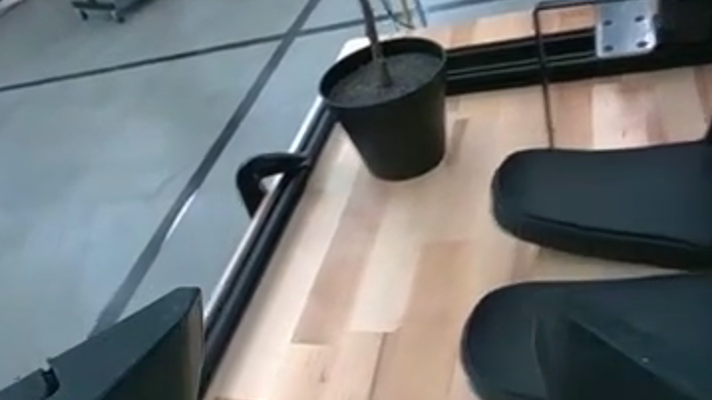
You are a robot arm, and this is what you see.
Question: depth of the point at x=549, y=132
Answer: About 605 mm.

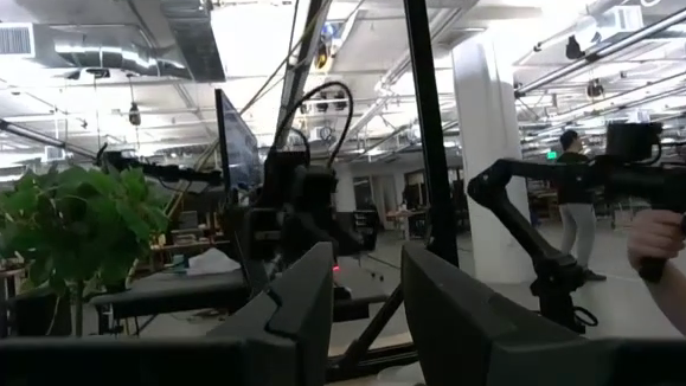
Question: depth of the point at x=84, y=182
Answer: About 492 mm.

